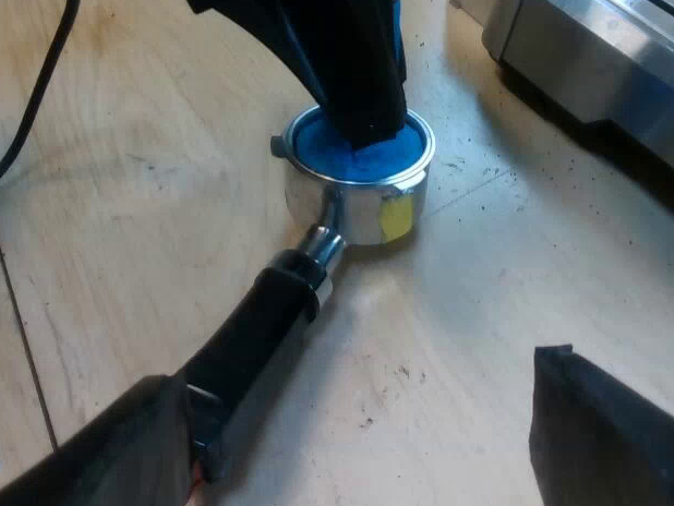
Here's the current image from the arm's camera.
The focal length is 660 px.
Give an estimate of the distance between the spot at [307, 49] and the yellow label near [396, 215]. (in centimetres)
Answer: approximately 7.8 centimetres
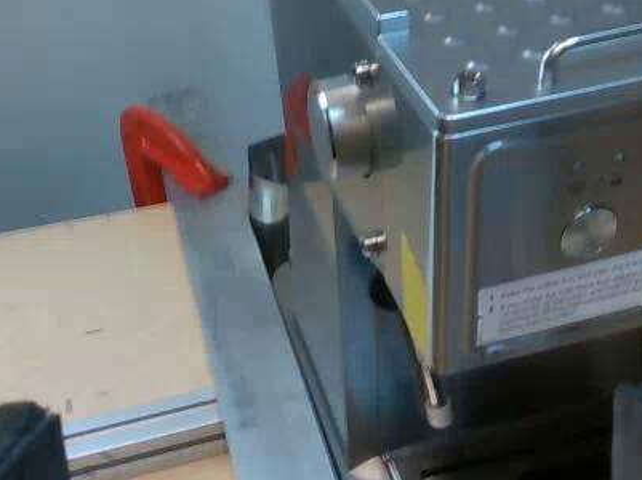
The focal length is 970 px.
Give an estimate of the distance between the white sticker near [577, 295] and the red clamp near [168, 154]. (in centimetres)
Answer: approximately 47.0 centimetres
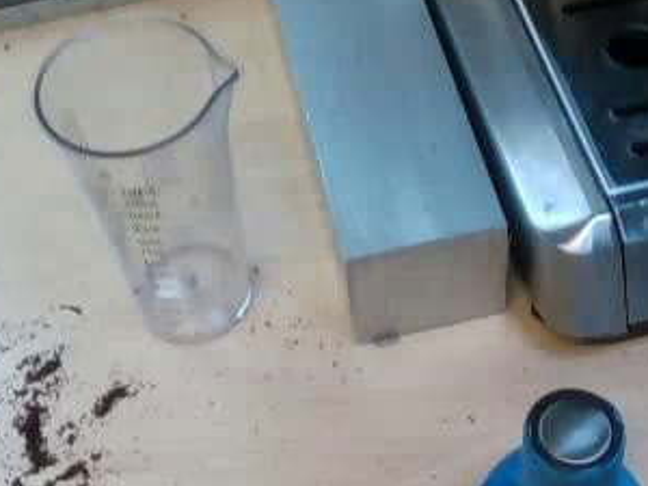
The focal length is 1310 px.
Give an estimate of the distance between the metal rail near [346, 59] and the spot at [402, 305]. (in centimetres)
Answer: approximately 8.5 centimetres
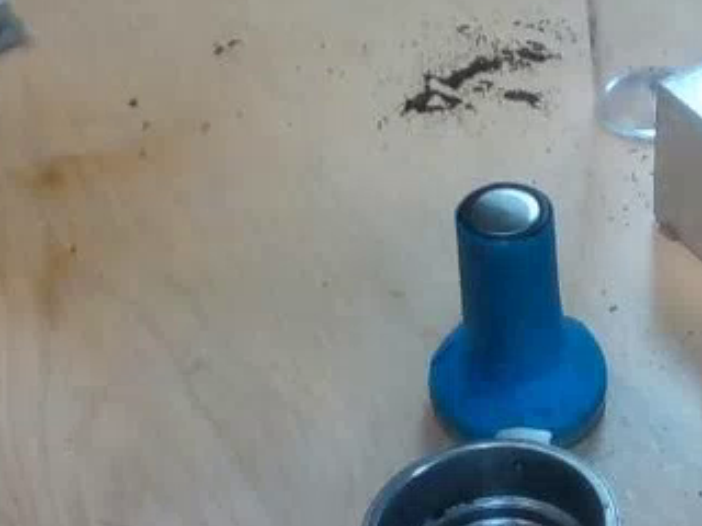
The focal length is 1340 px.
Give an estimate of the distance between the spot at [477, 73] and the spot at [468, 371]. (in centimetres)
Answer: approximately 17.3 centimetres
